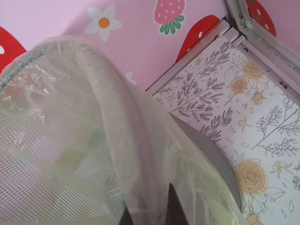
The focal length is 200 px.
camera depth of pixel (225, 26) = 16.2 in
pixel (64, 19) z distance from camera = 11.6 in
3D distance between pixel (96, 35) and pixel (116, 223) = 10.4 in
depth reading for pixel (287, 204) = 11.4 in
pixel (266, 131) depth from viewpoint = 12.6 in
